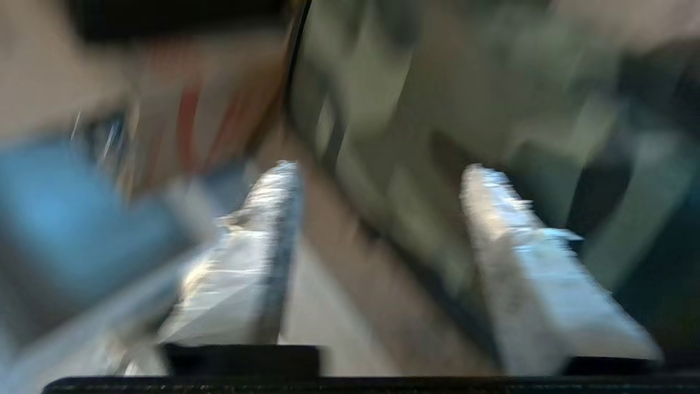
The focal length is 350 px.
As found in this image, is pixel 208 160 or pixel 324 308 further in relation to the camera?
pixel 324 308

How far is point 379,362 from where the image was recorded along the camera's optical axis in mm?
713

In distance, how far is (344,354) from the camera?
80.3 centimetres

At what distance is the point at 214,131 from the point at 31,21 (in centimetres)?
21.5

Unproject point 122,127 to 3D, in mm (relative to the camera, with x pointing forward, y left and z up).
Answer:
(374, 245, 75)

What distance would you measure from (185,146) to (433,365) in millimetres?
526

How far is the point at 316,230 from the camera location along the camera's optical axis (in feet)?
2.16

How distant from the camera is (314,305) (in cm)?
80.3

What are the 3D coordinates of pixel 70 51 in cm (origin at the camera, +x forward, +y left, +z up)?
(32.7, 26.3, 13.8)

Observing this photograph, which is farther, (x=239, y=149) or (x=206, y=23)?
(x=239, y=149)

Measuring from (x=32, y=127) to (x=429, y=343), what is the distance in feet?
1.89

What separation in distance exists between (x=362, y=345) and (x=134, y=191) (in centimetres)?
51.4

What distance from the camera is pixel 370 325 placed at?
682 millimetres

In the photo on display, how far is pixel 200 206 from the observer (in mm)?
665

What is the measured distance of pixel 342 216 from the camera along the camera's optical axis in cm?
58.8

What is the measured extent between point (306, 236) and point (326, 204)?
0.406 feet

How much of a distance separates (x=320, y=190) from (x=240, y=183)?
22.2 centimetres

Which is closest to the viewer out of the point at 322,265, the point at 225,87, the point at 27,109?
the point at 27,109

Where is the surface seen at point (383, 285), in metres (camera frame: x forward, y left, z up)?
(0.595, -0.053, -0.148)

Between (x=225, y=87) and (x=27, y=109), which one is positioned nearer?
(x=27, y=109)

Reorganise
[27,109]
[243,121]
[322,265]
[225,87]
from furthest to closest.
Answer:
[322,265] > [243,121] > [225,87] > [27,109]

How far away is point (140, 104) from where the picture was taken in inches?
13.51

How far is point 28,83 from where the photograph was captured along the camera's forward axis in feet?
1.01
